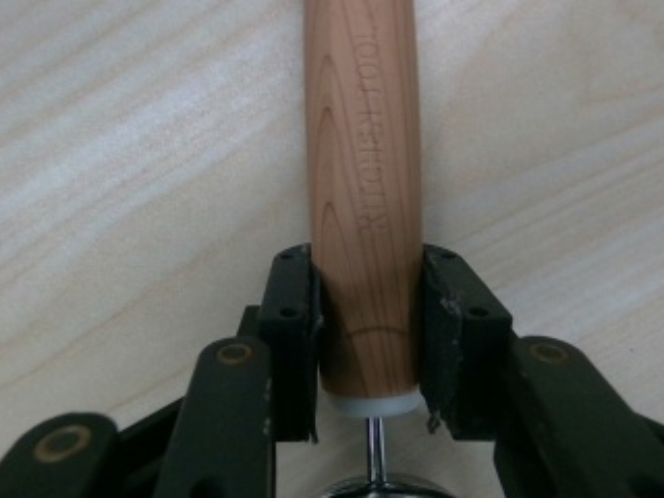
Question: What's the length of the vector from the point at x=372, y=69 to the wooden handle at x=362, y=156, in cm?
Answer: About 1.6 cm.

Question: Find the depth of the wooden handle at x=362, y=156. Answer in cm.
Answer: About 8.4 cm.

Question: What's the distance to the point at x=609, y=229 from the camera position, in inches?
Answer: About 4.6 in.

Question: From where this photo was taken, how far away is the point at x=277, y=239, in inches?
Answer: About 4.4 in.

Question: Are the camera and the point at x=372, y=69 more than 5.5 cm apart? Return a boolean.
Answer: True

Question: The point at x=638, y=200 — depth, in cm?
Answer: About 11.7 cm.

